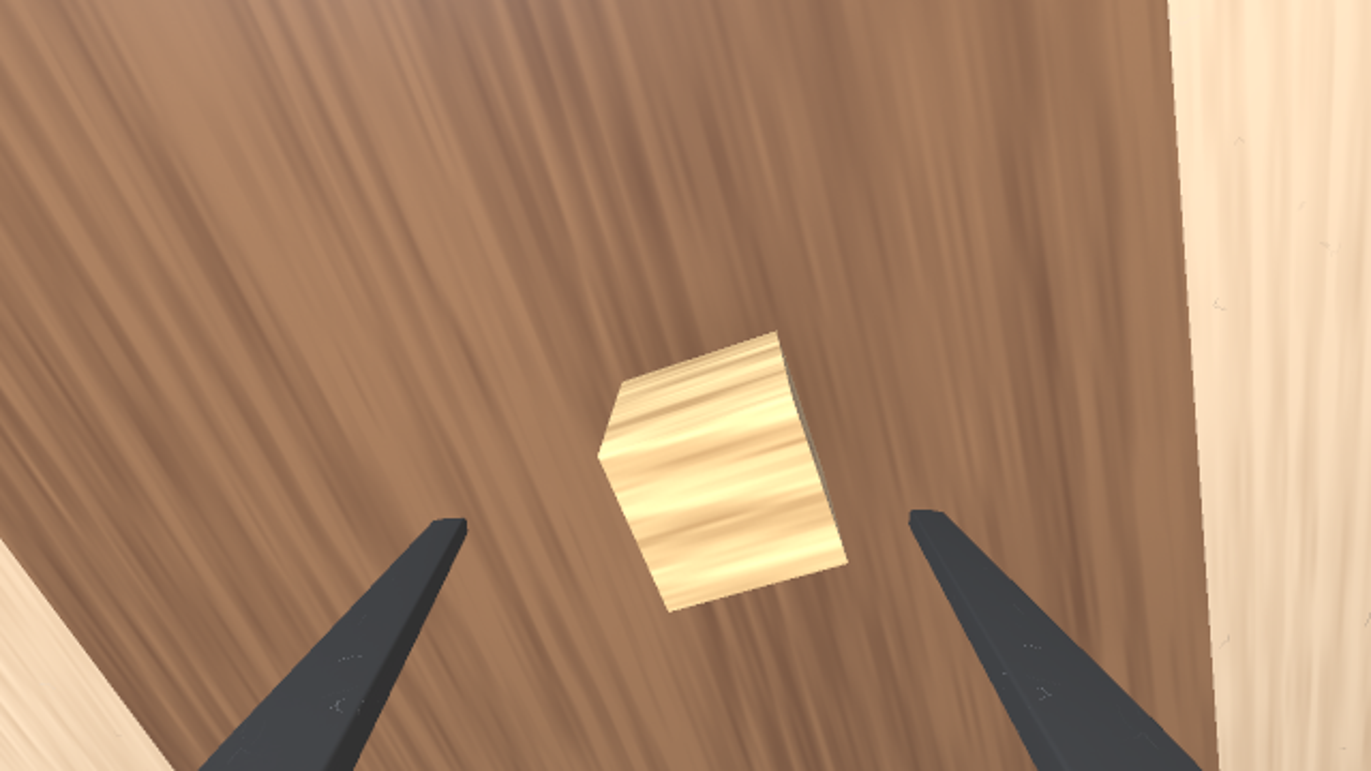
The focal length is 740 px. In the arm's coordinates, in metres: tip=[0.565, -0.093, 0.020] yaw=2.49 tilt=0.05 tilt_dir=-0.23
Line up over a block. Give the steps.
Block: pixel (720, 474)
Where the gripper would land: (690, 488)
Gap right in the picture ≈ 0.007 m
Gap up in the picture ≈ 0.004 m
Picture right, in the arm's axes = (cos(yaw), sin(yaw)) = (cos(2.49), sin(2.49)) = (-0.795, 0.606)
Picture up, in the arm's axes = (-sin(yaw), cos(yaw)) = (-0.606, -0.795)
Move = gap right × picture right + gap up × picture up = 0.007 × (-0.795, 0.606) + 0.004 × (-0.606, -0.795) = (-0.008, 0.001) m
New position = tip + move = (0.565, -0.093) + (-0.008, 0.001) = (0.557, -0.092) m
Length of the move = √((-0.008)² + 0.001²) = 0.008 m
Lined up already (within 0.02 m)? 0.008 < 0.02, so yes
